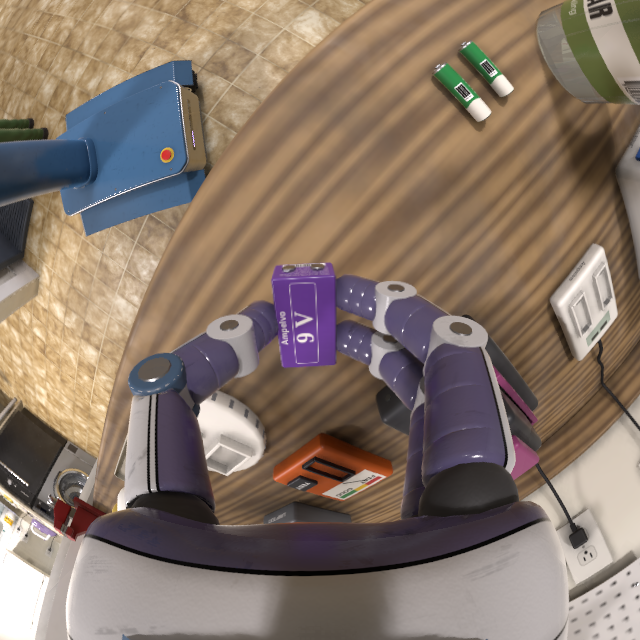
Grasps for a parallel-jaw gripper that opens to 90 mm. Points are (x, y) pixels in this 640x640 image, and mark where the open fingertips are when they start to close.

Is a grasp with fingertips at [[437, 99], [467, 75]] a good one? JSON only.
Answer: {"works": true}

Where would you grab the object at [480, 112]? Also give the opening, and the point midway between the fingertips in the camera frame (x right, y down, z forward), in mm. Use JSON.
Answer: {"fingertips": [[445, 106], [471, 80]], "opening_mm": 36, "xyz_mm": [97, -159, 134]}

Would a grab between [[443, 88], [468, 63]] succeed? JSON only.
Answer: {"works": false, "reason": "finger_hits_object"}

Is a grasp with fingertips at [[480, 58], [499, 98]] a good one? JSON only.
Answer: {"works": false, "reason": "finger_hits_object"}

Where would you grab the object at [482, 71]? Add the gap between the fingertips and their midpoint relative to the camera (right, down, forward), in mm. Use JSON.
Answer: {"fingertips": [[471, 81], [494, 60]], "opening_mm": 35, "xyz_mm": [119, -182, 122]}

